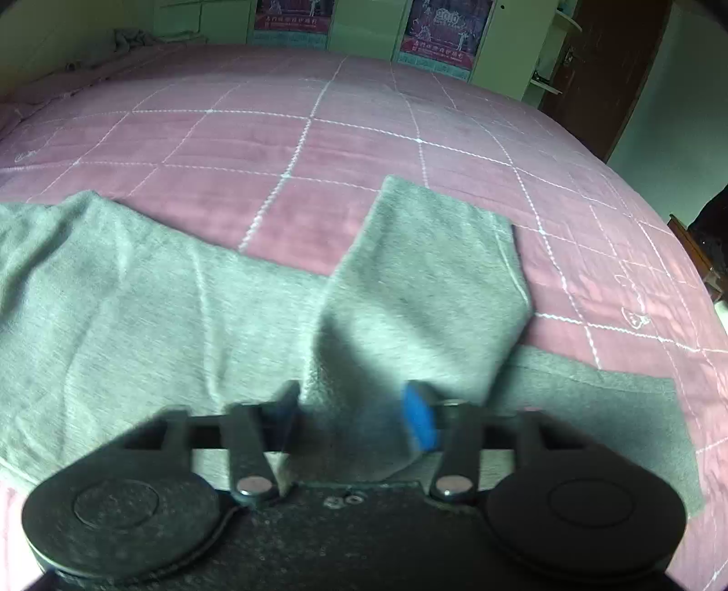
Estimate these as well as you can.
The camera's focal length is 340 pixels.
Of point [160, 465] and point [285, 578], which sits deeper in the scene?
point [160, 465]
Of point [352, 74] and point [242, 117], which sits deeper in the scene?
point [352, 74]
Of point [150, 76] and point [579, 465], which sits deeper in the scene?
point [150, 76]
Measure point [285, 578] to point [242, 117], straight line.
50.4 cm
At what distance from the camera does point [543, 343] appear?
23.4 cm
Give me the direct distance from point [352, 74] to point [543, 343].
75.9 cm
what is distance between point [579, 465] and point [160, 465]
8.8 cm
